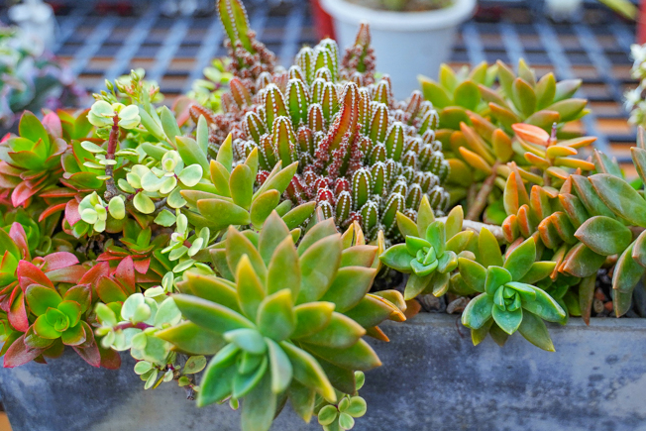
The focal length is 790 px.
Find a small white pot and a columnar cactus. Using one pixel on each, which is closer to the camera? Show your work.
Small white pot: pixel (399, 29), depth ≈ 65.5 cm
Columnar cactus: pixel (332, 130), depth ≈ 35.2 cm
Comparison: 35.2 < 65.5
Answer: columnar cactus
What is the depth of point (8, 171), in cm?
35.7
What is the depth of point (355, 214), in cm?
34.9
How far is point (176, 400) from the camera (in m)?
0.347
